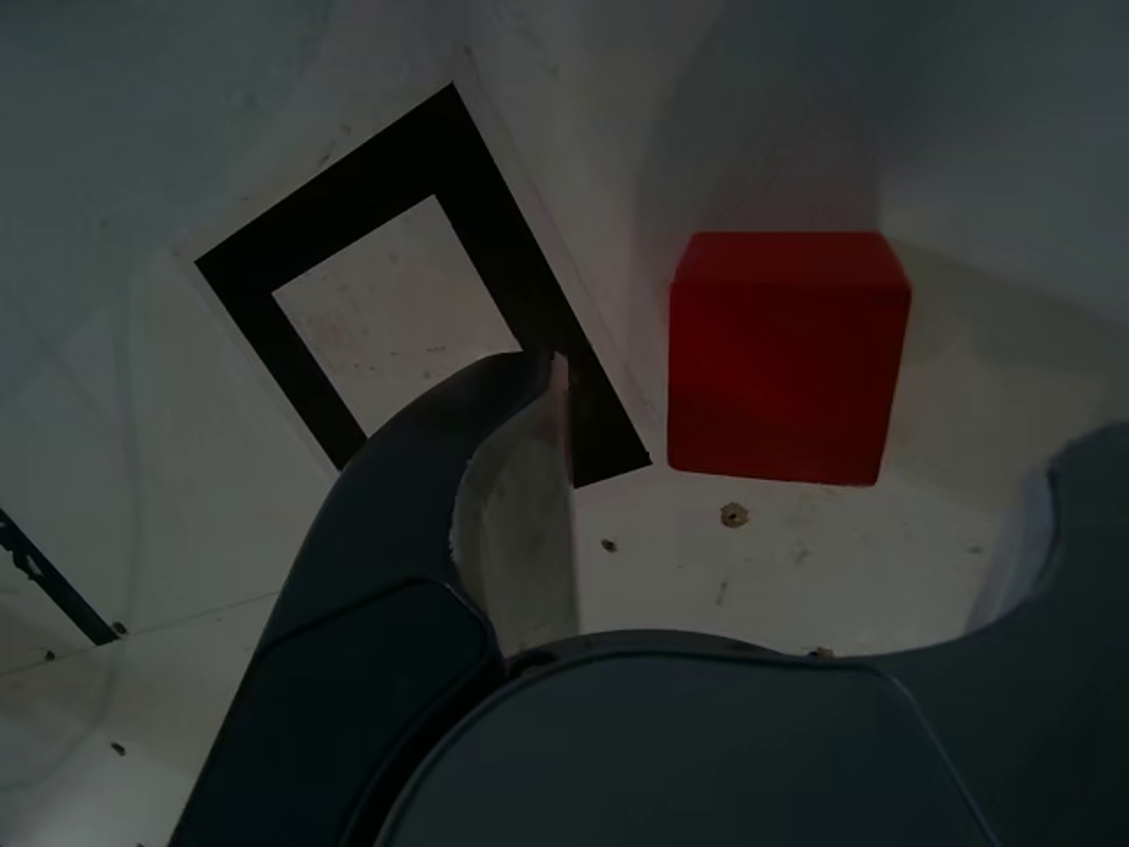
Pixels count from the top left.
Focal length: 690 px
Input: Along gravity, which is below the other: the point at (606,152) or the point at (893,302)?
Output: The point at (606,152).
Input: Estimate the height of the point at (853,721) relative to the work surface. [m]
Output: About 0.119 meters.
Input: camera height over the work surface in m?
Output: About 0.160 meters.
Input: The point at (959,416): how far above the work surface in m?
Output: About 0.000 meters.
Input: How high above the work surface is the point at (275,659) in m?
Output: About 0.121 meters.
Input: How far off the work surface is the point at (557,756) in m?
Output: About 0.126 meters.
